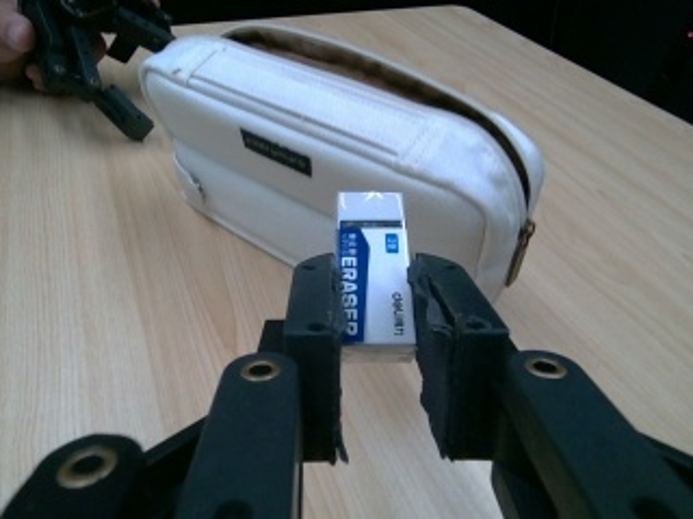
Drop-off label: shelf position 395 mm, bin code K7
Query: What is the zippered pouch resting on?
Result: The pouch is resting on a light wood-grain tabletop.
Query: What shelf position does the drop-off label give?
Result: 395 mm
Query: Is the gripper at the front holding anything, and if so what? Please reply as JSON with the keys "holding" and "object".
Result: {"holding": true, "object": "eraser"}
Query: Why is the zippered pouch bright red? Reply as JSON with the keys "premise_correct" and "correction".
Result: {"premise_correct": false, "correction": "The pouch is white, not bright red."}
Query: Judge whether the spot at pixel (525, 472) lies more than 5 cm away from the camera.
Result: yes
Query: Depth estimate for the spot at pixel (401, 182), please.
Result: 18.7 cm
